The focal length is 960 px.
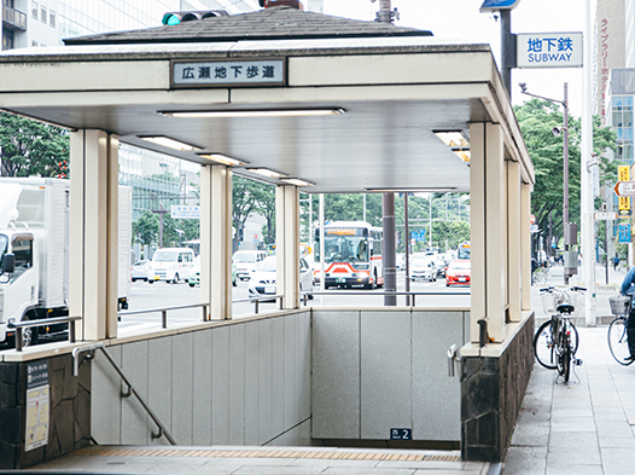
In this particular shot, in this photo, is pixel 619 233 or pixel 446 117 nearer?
pixel 446 117

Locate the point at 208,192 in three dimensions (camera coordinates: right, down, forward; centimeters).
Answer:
(-138, -57, 1221)

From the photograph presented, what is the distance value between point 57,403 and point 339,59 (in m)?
3.46

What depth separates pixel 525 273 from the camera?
15.7 metres

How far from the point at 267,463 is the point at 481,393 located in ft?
5.58

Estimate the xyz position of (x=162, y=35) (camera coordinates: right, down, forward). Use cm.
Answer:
(-131, -170, 809)

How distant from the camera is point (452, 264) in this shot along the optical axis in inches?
1933

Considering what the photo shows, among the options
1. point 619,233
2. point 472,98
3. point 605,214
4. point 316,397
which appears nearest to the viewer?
point 472,98

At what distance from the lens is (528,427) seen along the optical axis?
9307 millimetres

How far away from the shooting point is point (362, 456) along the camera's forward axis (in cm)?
755

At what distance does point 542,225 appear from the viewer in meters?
58.4

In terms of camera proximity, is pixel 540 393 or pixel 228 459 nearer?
pixel 228 459

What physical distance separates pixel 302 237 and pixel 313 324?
5910cm

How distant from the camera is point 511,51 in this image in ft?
41.7

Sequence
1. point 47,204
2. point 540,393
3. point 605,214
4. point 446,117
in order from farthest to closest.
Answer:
1. point 605,214
2. point 47,204
3. point 540,393
4. point 446,117

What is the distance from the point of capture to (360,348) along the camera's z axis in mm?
14971

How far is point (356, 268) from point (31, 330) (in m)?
28.6

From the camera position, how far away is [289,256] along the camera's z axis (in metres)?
15.2

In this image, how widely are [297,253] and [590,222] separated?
10524 mm

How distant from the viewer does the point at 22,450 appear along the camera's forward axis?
23.2ft

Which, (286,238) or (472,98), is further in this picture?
(286,238)

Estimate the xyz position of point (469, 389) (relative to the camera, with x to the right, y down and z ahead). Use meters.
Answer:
(1.16, 1.17, 7.37)

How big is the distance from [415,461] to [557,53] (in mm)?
6769
